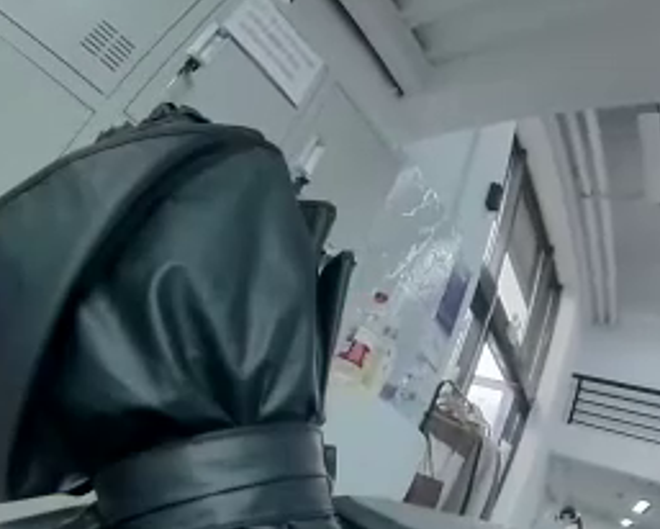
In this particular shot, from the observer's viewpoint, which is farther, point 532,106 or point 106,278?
point 532,106

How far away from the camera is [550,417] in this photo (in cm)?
510.9

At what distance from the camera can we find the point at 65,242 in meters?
0.075

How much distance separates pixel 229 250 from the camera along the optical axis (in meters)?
0.095

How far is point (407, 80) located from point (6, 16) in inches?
66.40

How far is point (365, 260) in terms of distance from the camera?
37.82 inches

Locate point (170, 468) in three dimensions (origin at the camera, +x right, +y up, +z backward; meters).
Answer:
(-0.035, -0.047, -0.076)

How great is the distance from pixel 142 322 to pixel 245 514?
0.173 ft

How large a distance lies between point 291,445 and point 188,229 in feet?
0.198

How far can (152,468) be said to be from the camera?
2.95 inches

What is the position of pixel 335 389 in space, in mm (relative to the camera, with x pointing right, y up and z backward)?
(18, -270, -832)

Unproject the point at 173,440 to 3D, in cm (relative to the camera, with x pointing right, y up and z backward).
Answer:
(-3.5, -4.1, -7.8)

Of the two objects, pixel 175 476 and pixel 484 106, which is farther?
pixel 484 106

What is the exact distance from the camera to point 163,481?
0.246 feet

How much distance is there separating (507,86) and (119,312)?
1824 mm

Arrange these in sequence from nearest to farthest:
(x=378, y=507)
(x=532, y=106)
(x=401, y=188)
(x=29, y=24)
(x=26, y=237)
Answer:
(x=26, y=237) < (x=378, y=507) < (x=29, y=24) < (x=401, y=188) < (x=532, y=106)

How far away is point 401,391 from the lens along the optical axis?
42.28 inches

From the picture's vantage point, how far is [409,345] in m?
1.118

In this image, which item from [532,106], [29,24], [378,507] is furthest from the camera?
[532,106]

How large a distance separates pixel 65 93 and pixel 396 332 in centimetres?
88.0

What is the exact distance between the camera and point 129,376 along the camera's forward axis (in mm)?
74

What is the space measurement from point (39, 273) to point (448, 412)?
2439mm

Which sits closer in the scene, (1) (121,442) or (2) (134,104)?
(1) (121,442)
